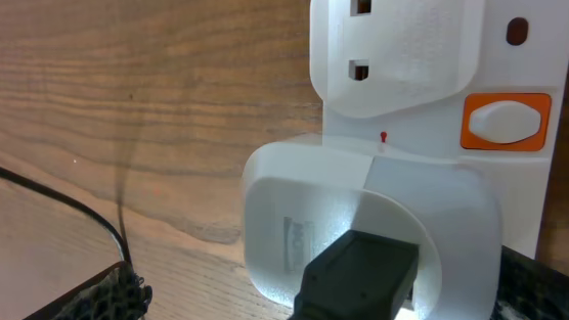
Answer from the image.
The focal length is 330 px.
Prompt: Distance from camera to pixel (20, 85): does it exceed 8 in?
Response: yes

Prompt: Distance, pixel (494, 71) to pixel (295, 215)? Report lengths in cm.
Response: 6.4

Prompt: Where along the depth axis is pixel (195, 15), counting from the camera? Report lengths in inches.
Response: 6.2

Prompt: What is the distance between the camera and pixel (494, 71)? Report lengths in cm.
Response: 8.5

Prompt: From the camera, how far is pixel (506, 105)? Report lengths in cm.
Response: 8.5

